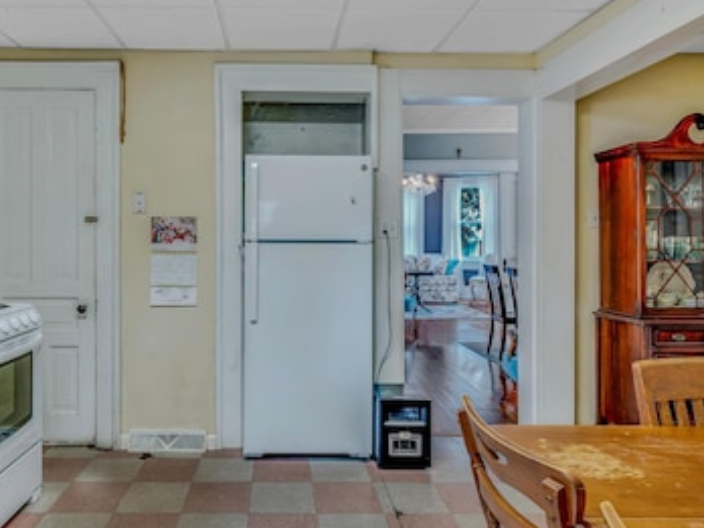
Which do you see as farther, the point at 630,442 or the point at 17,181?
the point at 17,181

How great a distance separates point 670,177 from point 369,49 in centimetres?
185

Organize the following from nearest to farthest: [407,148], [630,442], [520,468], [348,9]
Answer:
1. [520,468]
2. [630,442]
3. [348,9]
4. [407,148]

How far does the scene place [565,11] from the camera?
2.83m

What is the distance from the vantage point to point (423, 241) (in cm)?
1069

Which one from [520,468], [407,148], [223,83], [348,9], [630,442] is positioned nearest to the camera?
[520,468]

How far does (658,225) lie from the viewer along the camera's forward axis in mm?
3400

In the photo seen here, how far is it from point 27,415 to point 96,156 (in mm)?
1498

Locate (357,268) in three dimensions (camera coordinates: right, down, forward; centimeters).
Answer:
(1, 2, 322)

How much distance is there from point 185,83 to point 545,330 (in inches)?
103

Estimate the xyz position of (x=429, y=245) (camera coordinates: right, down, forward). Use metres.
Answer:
(1.37, -0.36, 10.71)

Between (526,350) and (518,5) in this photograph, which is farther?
(526,350)

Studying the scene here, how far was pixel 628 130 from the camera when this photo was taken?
363 cm

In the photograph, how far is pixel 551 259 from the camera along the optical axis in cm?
352

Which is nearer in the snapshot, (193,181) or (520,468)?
(520,468)

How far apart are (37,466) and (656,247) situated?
11.5 feet

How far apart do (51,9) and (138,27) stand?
17.3 inches

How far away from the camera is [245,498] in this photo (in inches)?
108

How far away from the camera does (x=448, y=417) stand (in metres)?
4.07

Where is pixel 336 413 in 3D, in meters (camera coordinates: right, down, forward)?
(-0.11, 0.85, 3.24)

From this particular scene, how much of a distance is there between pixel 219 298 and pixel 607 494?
237 centimetres

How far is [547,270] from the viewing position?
11.6 ft

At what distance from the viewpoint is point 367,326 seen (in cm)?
325
